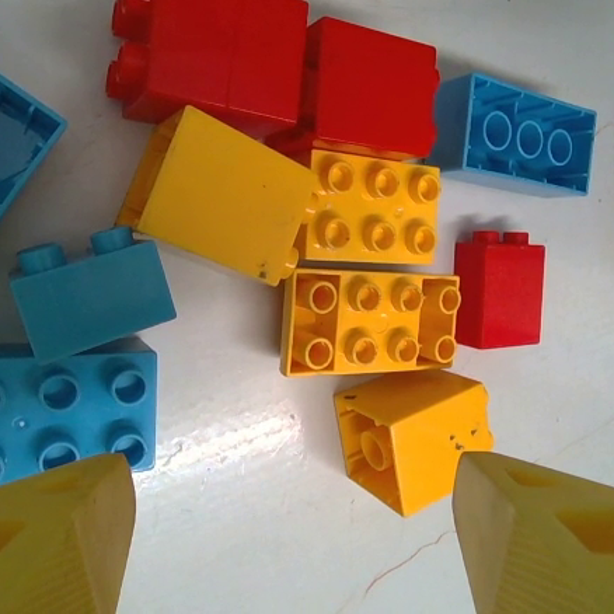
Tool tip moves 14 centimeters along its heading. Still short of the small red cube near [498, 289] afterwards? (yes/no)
No.
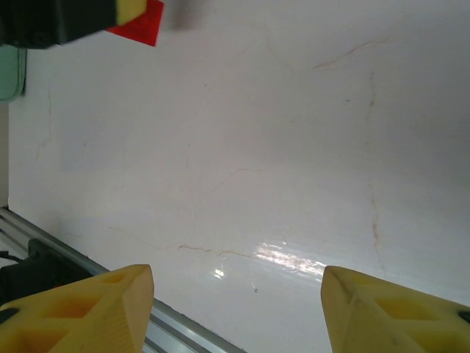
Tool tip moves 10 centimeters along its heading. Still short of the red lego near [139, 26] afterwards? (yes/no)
Yes.
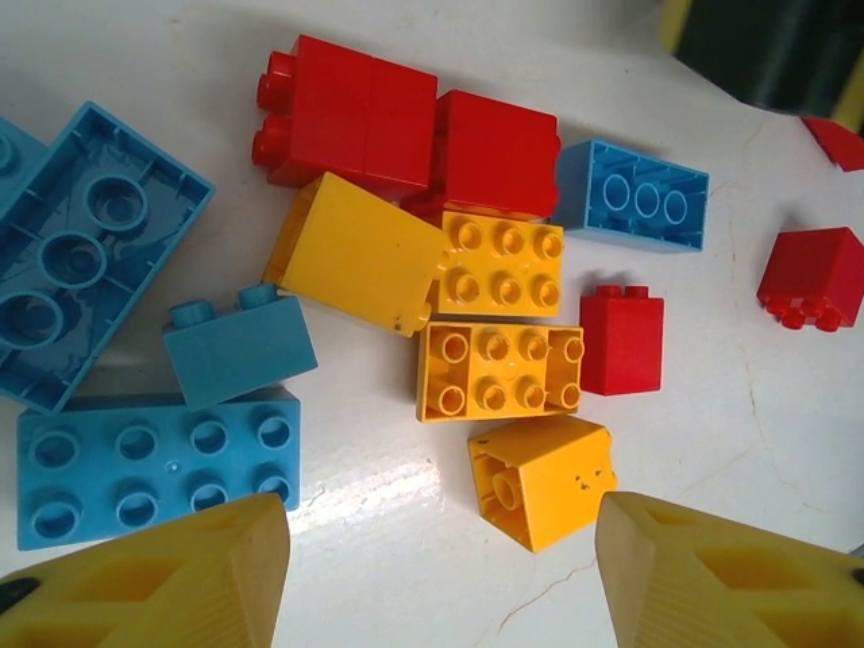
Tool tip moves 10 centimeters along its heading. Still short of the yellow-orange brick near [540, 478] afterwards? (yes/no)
No.
